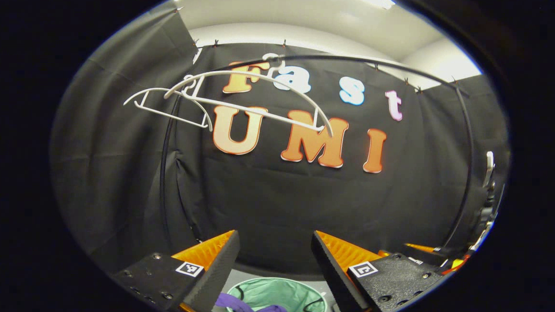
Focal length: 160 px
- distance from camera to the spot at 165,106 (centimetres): 68.8
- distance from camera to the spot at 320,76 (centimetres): 81.5
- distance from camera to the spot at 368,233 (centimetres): 81.8
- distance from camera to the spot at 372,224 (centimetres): 81.5
